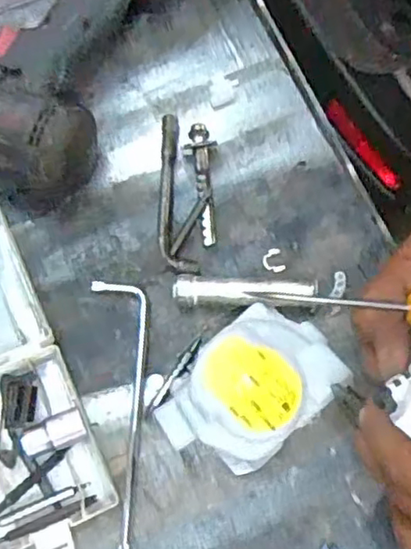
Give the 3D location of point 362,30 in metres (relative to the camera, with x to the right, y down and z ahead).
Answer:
(0.235, -0.358, 0.947)

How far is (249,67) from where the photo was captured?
0.479m

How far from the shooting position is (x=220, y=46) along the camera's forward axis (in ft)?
1.582

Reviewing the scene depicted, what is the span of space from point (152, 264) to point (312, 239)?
4.45 inches

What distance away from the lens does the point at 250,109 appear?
0.466 meters

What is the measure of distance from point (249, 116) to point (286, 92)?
34mm

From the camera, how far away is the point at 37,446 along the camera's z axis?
1.237 feet

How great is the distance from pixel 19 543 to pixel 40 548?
0.013 metres

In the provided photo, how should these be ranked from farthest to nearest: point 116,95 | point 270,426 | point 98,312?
point 116,95 > point 98,312 > point 270,426

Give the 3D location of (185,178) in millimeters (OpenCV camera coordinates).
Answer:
(-14, -67, 452)

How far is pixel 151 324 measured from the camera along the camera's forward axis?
420 mm

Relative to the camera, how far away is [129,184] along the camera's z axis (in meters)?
0.450

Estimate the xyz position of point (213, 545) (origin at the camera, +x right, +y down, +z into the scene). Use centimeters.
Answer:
(0.5, 16.9, 37.5)

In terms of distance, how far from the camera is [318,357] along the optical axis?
377 millimetres

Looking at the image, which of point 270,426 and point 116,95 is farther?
point 116,95

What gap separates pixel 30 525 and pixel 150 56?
336 mm

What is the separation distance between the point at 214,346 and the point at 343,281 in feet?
0.339

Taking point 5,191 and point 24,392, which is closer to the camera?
point 24,392

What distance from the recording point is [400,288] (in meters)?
0.360

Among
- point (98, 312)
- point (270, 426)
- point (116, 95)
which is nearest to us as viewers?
point (270, 426)

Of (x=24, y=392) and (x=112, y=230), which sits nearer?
(x=24, y=392)

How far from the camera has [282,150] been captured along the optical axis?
1.494 ft

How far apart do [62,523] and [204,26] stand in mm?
365
